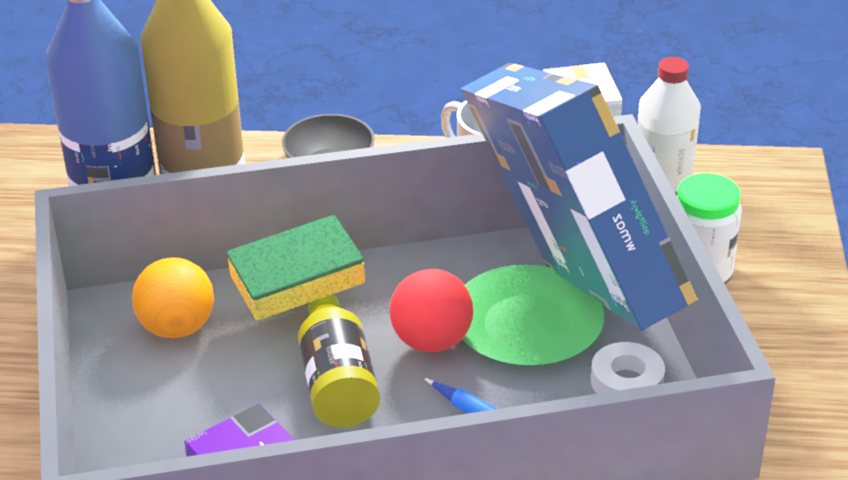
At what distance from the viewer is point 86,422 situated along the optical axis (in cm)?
148.1

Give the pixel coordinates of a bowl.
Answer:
[326,135]

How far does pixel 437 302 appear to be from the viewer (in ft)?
4.876

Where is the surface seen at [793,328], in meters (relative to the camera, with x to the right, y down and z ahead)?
(0.359, 0.086, 1.574)

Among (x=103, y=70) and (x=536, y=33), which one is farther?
(x=536, y=33)

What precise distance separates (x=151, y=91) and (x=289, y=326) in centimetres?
26.6

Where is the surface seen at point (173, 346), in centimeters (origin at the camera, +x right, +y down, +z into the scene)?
(-24.1, 10.2, 156.1)

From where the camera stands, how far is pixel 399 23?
10.708 feet

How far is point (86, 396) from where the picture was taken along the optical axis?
1.508 metres

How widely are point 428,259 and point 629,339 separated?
0.755ft

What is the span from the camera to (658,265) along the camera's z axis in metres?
1.355

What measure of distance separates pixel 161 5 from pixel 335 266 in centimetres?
29.8

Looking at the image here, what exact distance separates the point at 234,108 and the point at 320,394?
0.331 m

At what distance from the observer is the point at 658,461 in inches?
54.32

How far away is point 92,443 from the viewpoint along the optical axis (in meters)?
1.460

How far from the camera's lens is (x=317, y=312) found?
150.6 centimetres

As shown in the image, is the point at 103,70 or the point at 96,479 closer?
the point at 96,479

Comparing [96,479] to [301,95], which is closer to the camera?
[96,479]
